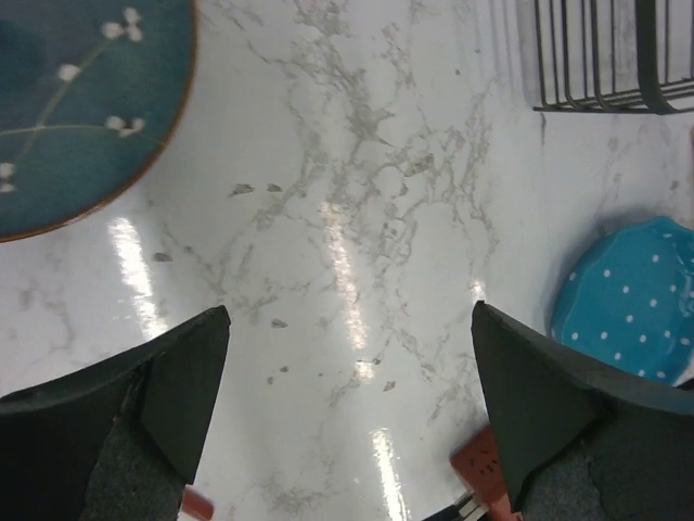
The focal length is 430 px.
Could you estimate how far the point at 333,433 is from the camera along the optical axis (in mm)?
320

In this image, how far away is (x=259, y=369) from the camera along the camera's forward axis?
28.9 cm

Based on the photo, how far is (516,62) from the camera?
0.318m

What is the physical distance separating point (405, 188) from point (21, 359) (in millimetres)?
257

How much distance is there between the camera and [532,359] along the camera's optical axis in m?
0.099

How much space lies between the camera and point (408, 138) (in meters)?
0.297

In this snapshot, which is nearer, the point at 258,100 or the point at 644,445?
the point at 644,445

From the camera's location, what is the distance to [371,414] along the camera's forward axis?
0.329 metres

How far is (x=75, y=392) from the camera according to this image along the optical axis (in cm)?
7.6

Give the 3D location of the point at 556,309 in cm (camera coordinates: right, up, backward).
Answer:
(17.9, -4.2, -37.1)

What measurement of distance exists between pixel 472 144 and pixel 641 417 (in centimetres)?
28.2

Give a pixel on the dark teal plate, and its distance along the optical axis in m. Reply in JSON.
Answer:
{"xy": [76, 107], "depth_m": 0.213}

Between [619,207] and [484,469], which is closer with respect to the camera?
[484,469]

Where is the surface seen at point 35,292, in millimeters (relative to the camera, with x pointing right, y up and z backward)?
(-176, -17, -233)

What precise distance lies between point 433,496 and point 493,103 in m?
0.330

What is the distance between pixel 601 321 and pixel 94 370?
0.417m

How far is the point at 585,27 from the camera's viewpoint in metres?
0.335

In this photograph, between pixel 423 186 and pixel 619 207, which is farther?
pixel 619 207
